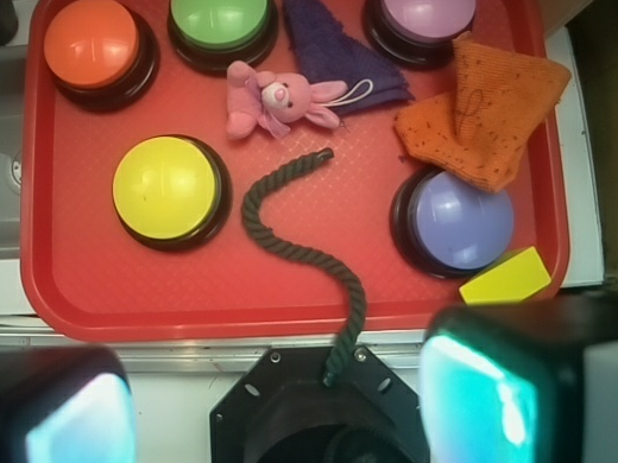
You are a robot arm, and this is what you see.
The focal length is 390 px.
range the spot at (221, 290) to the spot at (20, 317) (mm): 157
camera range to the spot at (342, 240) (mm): 297
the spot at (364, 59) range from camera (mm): 287
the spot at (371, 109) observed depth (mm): 305
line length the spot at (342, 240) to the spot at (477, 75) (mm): 148
